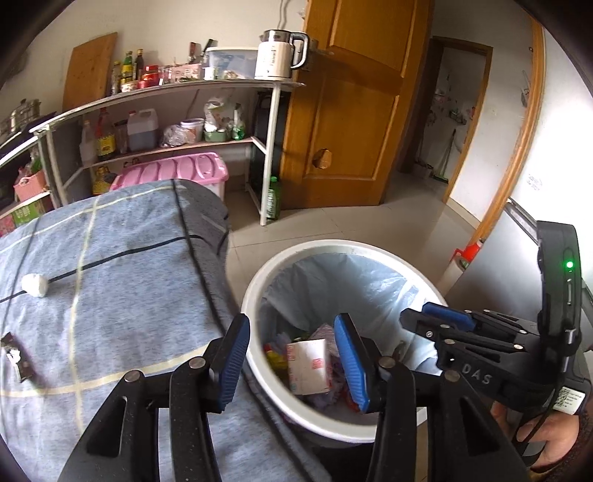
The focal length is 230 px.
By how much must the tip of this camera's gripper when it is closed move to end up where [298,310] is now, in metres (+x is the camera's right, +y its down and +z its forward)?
(0.006, 0.037, 0.182)

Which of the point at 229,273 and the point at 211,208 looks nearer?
the point at 211,208

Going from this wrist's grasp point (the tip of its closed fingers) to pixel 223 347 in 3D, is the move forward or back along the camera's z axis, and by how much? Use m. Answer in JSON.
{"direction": "back", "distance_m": 0.046}

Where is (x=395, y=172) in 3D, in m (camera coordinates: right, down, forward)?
(1.192, -1.020, 2.351)

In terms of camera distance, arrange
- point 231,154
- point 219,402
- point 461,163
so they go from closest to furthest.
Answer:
point 219,402 < point 231,154 < point 461,163

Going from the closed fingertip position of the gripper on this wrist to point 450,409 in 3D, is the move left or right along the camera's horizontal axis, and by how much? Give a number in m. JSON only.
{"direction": "right", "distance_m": 0.049}

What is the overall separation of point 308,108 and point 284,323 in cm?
105.3

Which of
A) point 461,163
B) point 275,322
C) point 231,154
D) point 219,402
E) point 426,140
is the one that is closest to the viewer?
point 219,402

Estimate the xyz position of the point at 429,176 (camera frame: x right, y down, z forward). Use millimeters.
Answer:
(1914, -1169, 2653)

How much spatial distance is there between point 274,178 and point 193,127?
50.6 centimetres

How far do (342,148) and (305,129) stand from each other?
261 mm

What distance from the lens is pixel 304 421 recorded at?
0.447ft

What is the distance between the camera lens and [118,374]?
5.15 inches

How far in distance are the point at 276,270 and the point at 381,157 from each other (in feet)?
4.447

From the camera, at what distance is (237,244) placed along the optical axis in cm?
105.6

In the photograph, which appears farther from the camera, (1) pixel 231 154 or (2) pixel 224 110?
(1) pixel 231 154

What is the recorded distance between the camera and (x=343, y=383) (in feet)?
0.873

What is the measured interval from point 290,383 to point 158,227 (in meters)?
0.251

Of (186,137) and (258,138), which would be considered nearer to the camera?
(186,137)

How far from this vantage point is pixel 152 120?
0.802m

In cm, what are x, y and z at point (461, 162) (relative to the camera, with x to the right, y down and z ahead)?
(172.7, -100.3, 171.9)

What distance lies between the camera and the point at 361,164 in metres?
1.280

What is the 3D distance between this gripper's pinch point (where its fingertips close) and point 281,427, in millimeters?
90

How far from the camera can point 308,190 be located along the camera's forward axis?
1.282 meters

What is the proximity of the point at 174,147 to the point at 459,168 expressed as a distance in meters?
2.490

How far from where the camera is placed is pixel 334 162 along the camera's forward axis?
1.215 meters

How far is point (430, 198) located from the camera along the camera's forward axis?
203.4cm
